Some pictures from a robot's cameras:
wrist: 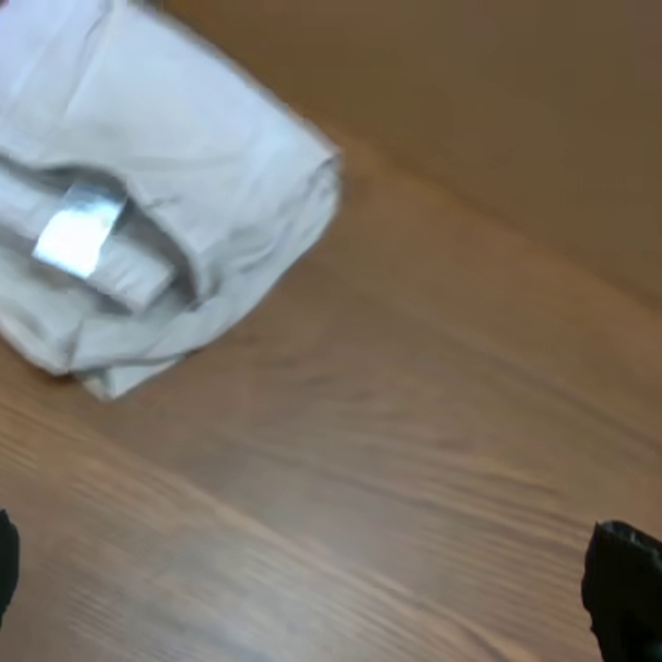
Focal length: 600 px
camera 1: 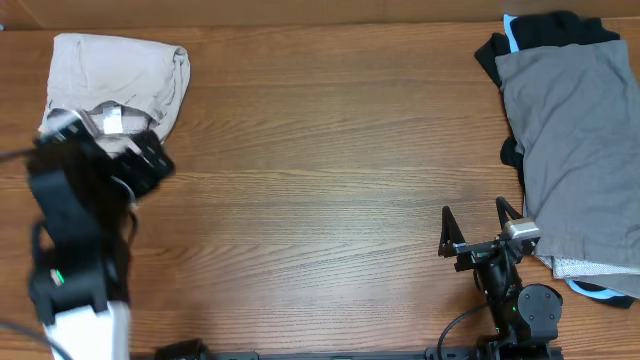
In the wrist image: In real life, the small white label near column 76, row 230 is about 66 millimetres long.
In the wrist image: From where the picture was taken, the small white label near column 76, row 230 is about 385 millimetres away.
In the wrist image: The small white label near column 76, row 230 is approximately 38 millimetres in width.
